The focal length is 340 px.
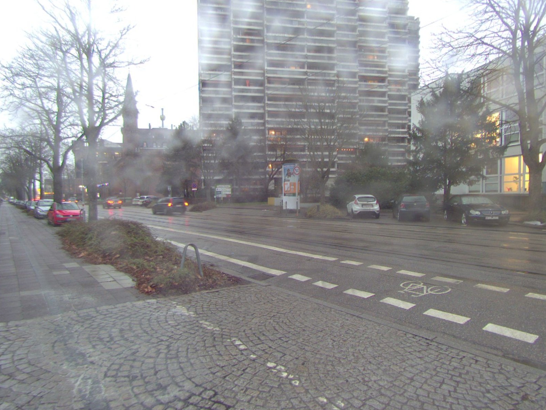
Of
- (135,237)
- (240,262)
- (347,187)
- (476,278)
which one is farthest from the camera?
(347,187)

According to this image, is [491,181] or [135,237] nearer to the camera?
[135,237]

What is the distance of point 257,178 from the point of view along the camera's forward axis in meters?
61.8

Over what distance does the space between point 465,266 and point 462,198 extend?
1372cm

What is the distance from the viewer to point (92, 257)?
311 inches

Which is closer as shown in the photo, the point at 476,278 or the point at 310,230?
the point at 476,278

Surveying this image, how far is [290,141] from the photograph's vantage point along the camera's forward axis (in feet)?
79.8

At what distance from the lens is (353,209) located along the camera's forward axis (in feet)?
70.8

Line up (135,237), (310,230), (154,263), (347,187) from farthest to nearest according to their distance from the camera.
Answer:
(347,187), (310,230), (135,237), (154,263)

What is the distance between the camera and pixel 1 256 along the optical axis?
7.98m

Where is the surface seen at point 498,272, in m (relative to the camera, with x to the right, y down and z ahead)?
(4.19, 1.21, 6.47)

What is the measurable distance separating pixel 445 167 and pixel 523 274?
17148mm

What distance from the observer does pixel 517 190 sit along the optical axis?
88.9ft

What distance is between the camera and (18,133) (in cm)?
2192

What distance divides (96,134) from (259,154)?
121 feet

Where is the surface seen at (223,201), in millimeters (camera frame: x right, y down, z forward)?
(-7103, -452, 47687)

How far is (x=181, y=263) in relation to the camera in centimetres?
754

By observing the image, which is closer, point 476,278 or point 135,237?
point 476,278

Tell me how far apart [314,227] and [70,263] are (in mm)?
9358

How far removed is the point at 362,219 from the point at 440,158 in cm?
852

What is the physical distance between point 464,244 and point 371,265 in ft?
13.2

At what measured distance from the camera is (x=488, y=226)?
48.5ft

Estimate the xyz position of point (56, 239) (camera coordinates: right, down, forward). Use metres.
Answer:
(-7.50, 1.16, 11.37)
